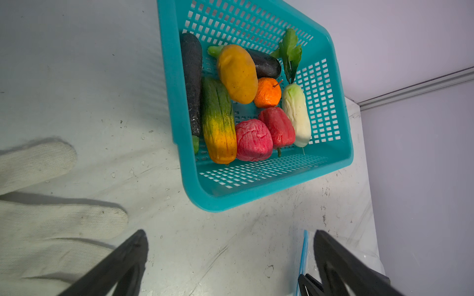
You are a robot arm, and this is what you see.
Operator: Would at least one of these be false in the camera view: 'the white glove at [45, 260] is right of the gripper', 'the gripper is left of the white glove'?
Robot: yes
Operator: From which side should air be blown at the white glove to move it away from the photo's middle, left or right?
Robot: right
